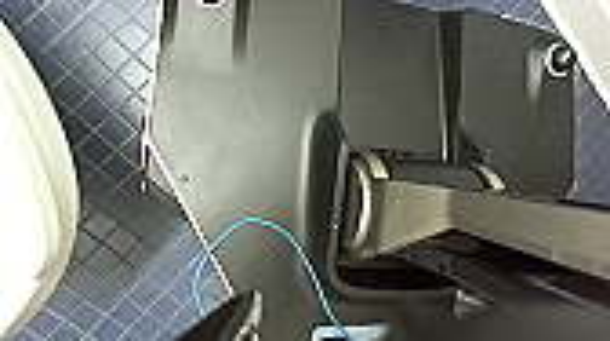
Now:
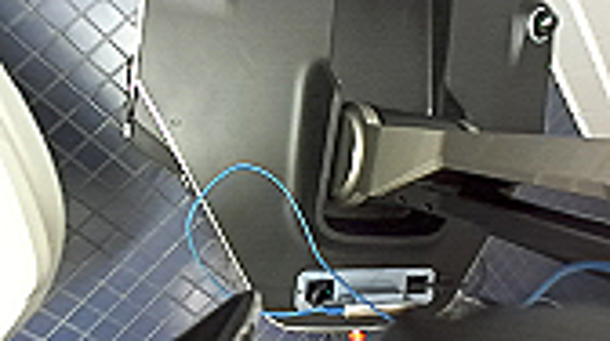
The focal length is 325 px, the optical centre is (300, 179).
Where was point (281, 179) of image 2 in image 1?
[292, 233]
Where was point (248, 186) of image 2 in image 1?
[257, 239]
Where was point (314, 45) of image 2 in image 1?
[321, 97]
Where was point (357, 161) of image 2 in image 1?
[366, 215]
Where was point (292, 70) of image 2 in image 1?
[299, 122]
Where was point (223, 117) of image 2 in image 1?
[231, 172]
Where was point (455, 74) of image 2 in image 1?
[469, 115]
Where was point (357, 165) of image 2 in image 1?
[366, 219]
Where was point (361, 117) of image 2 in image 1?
[368, 171]
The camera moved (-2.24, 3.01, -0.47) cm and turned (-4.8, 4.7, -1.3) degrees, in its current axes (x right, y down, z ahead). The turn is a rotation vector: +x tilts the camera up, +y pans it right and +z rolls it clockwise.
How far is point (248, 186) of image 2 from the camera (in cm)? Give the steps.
Same point in image 1: (257, 239)
Lens distortion: small
Without the rotation = (257, 239) rotated by (4.8, -4.7, 1.3) degrees = (229, 211)
Parallax in y = 211 − 186 = 25 px
Pixels from centre = 211 − 179 = 32 px
Depth = (focal length × move down − pixels from centre × move ahead) / parallax = (325 × 3.01 − 32 × (-0.47)) / 25 = (978.25 − (-15.04)) / 25 = 993.29 / 25 = 39.7 cm
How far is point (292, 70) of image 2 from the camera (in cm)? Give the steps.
Same point in image 1: (299, 122)
Lens distortion: small
Without the rotation = (299, 122) rotated by (4.8, -4.7, 1.3) degrees = (274, 93)
Parallax in y = 93 − 70 = 23 px
Pixels from centre = 93 − 179 = -86 px
Depth = (focal length × move down − pixels from centre × move ahead) / parallax = (325 × 3.01 − (-86) × (-0.47)) / 23 = (978.25 − 40.42) / 23 = 937.83 / 23 = 40.8 cm
